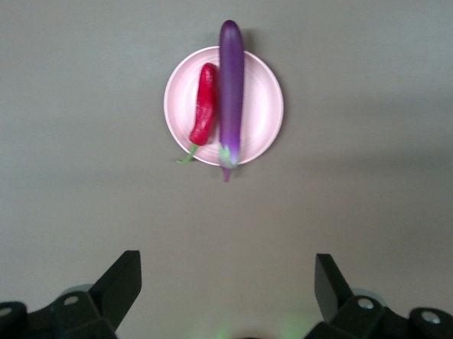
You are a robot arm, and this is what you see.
Should the arm shift up or down, in the image from its camera, to be aimed at the chili pepper at (x=206, y=101)?
Options: up | down
=> up
Move the jaws to point at the pink plate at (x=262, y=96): how far each way?
Options: 3.6 centimetres left; 13.7 centimetres down | 3.6 centimetres left; 13.7 centimetres up | 3.6 centimetres right; 13.7 centimetres down | 3.6 centimetres right; 13.7 centimetres up
=> 3.6 centimetres right; 13.7 centimetres up
Compute the lateral displacement of the chili pepper at (x=206, y=101) from the center of the fingertips.
Options: 5.4 centimetres right | 5.4 centimetres left
=> 5.4 centimetres left
